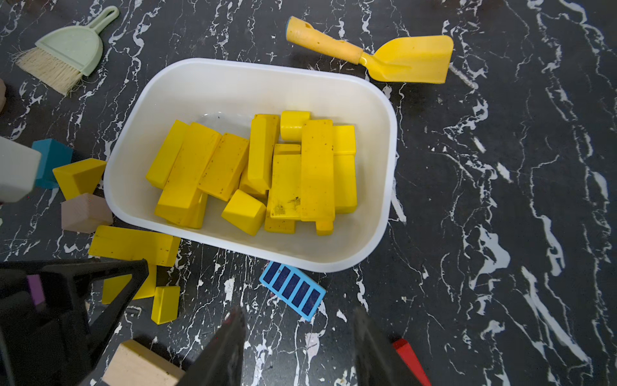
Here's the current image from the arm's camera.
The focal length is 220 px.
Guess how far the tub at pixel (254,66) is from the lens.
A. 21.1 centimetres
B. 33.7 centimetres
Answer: A. 21.1 centimetres
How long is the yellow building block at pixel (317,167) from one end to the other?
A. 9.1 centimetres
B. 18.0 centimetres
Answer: A. 9.1 centimetres
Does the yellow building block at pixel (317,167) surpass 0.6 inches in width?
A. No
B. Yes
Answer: B. Yes
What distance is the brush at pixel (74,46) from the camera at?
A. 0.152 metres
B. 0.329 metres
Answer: B. 0.329 metres
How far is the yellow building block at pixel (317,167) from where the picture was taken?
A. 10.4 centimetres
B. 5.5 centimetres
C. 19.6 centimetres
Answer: C. 19.6 centimetres
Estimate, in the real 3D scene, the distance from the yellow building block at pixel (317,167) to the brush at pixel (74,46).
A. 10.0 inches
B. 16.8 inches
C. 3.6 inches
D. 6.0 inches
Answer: B. 16.8 inches
